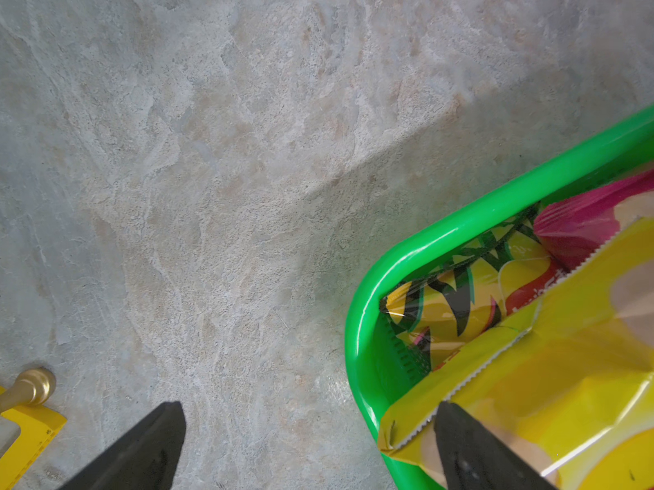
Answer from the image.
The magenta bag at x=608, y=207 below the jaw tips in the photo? no
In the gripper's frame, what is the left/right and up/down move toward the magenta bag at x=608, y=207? 14.9cm to the right, 4.6cm up
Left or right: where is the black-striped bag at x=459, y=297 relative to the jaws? right
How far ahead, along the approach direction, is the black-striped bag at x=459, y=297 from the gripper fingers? approximately 7.4cm
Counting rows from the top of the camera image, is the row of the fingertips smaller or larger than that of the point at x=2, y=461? smaller
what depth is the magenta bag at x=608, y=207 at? approximately 13.7cm
